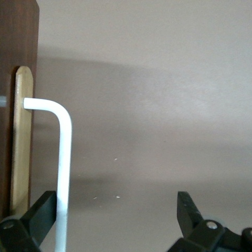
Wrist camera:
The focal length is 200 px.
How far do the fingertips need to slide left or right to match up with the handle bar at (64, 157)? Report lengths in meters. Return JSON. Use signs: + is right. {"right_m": -0.034}
